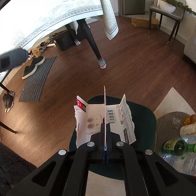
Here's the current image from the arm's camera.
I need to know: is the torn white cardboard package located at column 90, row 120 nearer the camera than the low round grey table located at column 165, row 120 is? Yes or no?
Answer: Yes
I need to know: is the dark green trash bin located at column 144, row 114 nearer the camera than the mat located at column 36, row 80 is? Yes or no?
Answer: Yes
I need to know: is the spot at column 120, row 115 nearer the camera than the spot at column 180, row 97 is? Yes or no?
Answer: Yes
